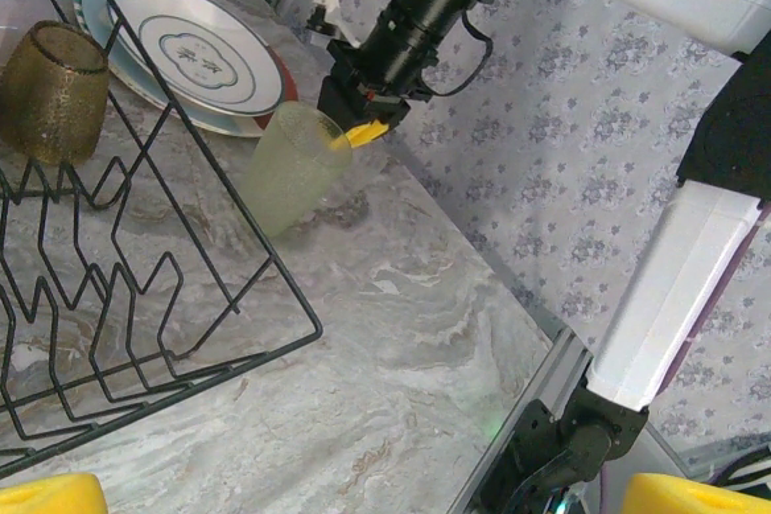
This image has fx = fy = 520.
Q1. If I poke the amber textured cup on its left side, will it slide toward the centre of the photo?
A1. Yes.

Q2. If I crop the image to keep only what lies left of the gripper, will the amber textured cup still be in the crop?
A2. Yes.

